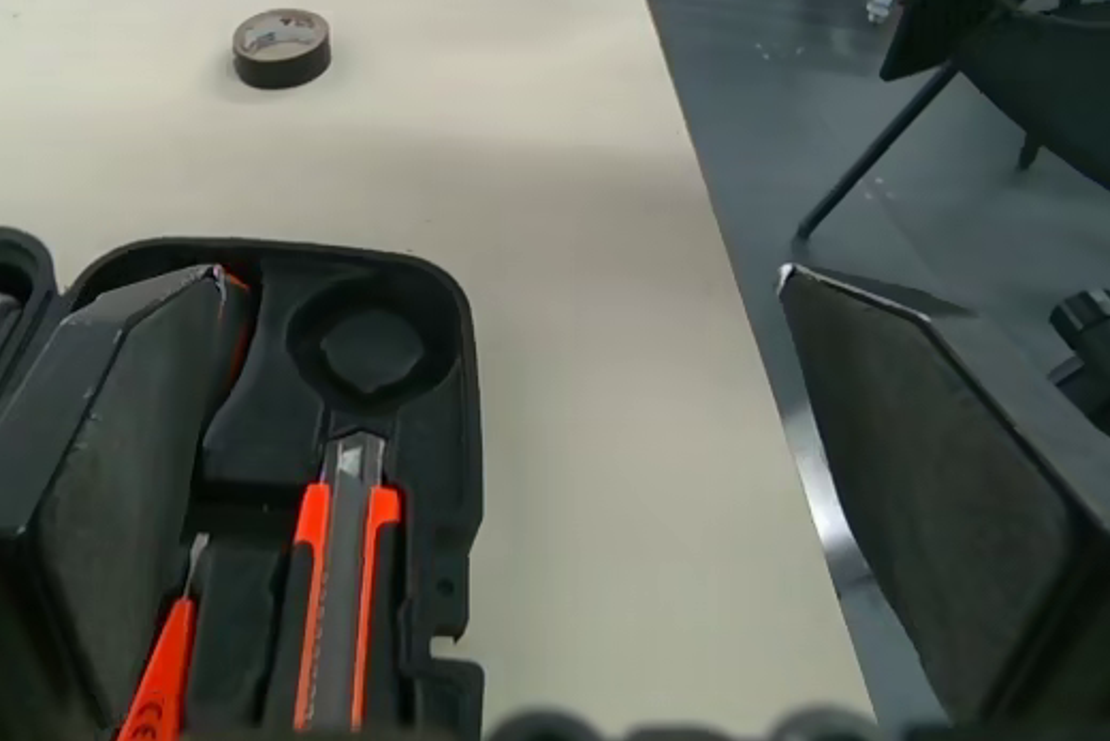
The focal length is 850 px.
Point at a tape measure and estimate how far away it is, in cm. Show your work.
Location: (280, 48)
Edge pixels: (233, 49), (329, 49)
Span in pixels = 329 - 233 = 96 px
Actual span: about 4.9 cm
Depth = focal length * actual span / span in pixels = 850 * 4.9 / 96 = 43.4 cm
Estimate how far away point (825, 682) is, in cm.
23.0
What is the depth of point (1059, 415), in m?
0.066
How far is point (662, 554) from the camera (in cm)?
25.6
